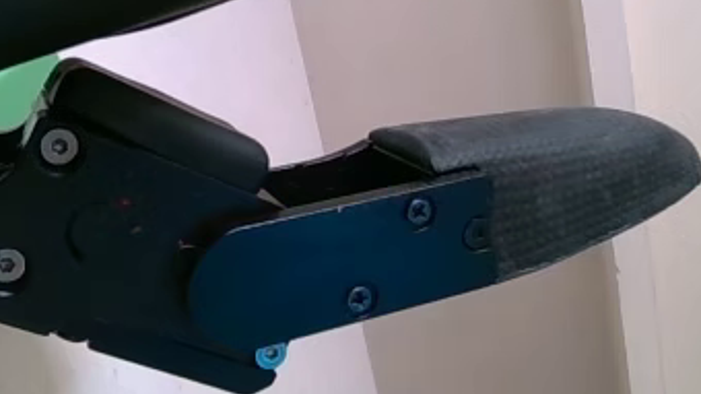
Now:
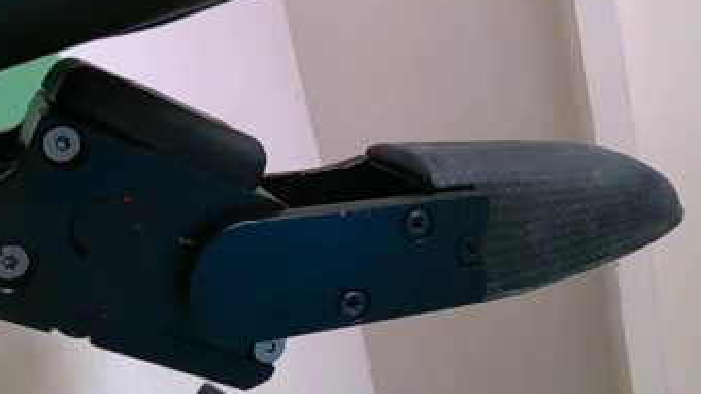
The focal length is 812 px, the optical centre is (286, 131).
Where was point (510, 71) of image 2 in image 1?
[517, 86]
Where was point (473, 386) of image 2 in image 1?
[473, 391]
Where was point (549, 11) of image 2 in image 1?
[557, 28]
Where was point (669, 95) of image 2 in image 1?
[673, 112]
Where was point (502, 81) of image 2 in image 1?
[508, 96]
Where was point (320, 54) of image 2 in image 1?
[330, 65]
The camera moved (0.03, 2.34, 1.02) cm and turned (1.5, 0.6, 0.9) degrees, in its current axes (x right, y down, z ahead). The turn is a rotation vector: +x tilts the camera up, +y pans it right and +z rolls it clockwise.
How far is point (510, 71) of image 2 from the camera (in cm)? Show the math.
Match in image 1: (517, 86)
Lens distortion: small
Corrected for the turn = (517, 86) rotated by (-1.5, -0.6, -0.9) degrees = (507, 104)
Parallax in y = 104 - 71 = 33 px
Pixels from centre = 104 - 131 = -27 px
Depth = (focal length · move down - pixels from centre · move ahead) / parallax = (812 · 2.34 - (-27) · 1.02) / 33 = (1900.08 - (-27.54)) / 33 = 1927.62 / 33 = 58.4 cm
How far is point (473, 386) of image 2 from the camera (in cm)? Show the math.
Match in image 1: (473, 391)
Lens distortion: small
Corrected for the turn = (473, 391) rotated by (-1.5, -0.6, -0.9) degrees = (470, 411)
Parallax in y = 411 - 386 = 25 px
Pixels from centre = 411 - 131 = 280 px
Depth = (focal length · move down - pixels from centre · move ahead) / parallax = (812 · 2.34 - 280 · 1.02) / 25 = (1900.08 - 285.6) / 25 = 1614.48 / 25 = 64.6 cm
